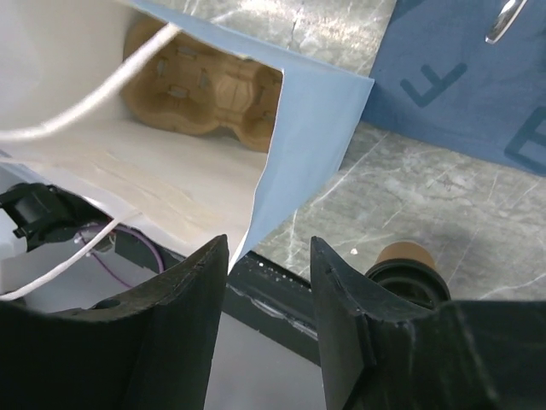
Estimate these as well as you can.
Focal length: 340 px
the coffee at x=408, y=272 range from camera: 32.1 cm
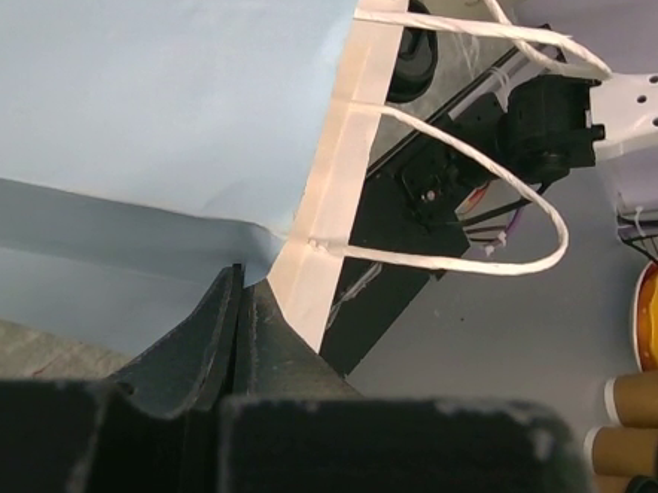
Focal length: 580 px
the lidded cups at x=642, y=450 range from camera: 67.0 cm
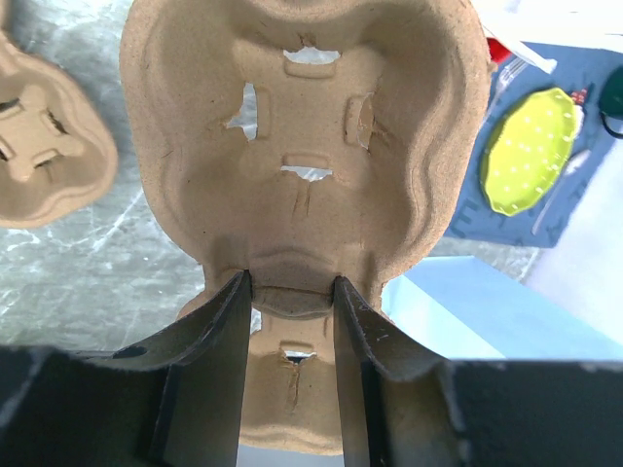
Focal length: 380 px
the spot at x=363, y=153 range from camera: 15.2 cm
